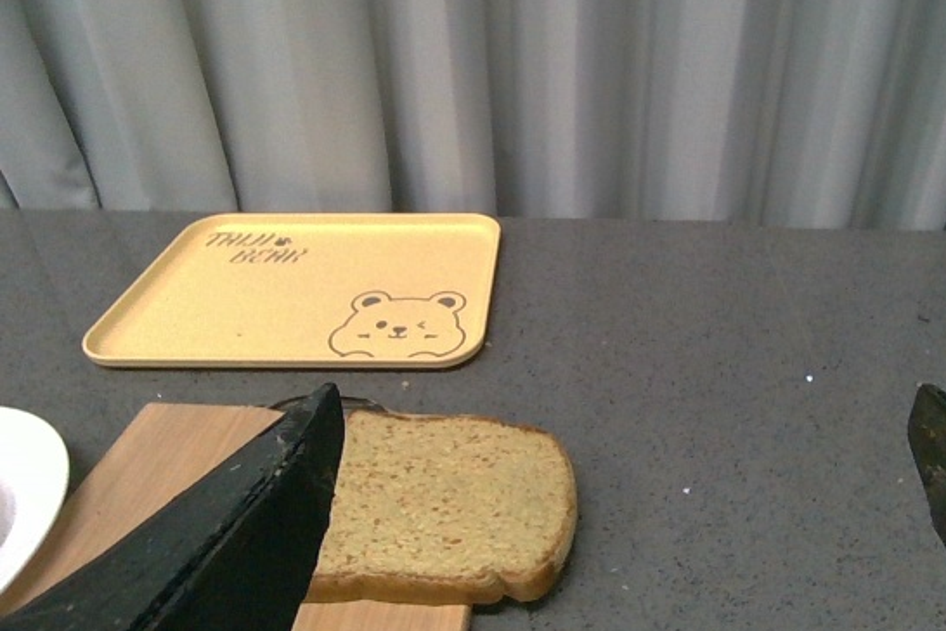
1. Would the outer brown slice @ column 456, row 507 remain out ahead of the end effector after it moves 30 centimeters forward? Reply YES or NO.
NO
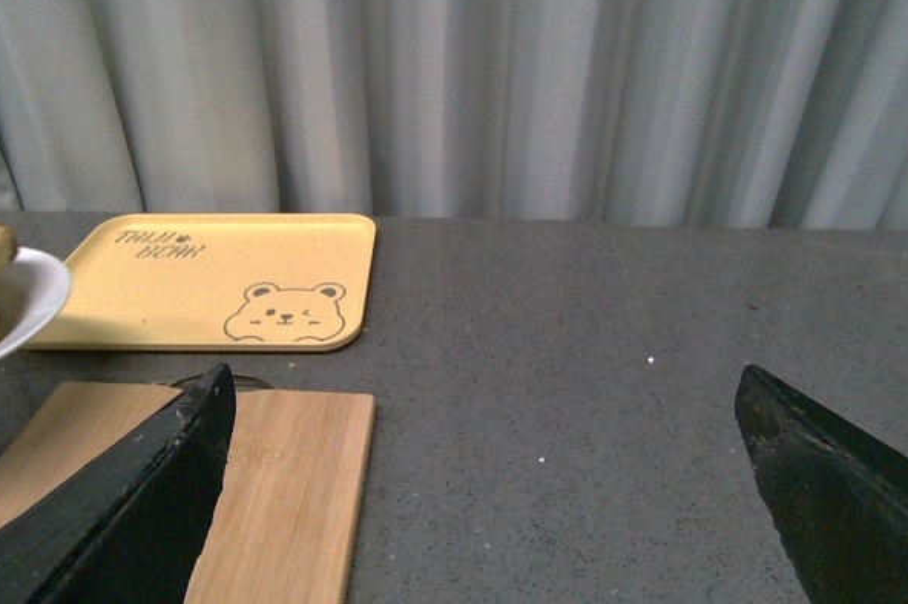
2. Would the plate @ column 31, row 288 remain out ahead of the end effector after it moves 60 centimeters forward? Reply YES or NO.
NO
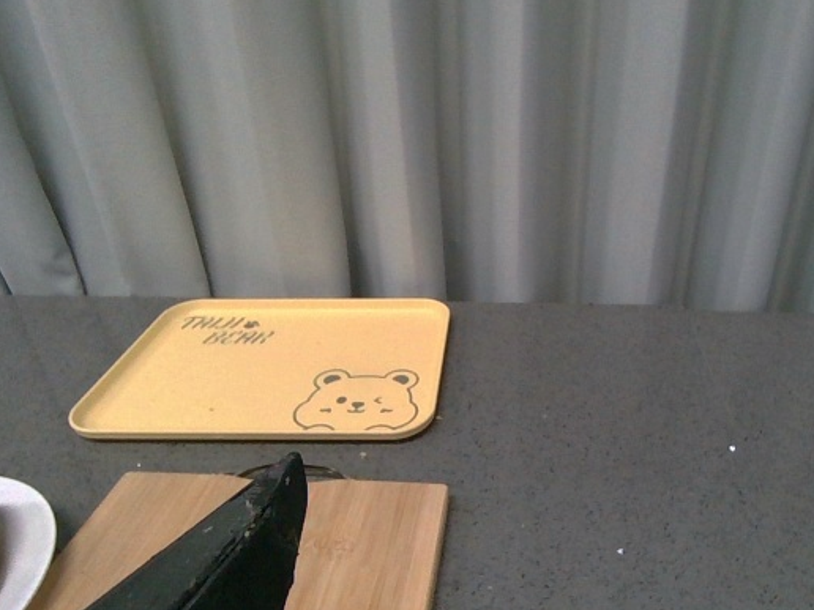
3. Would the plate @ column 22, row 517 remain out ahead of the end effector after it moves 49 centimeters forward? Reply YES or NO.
NO
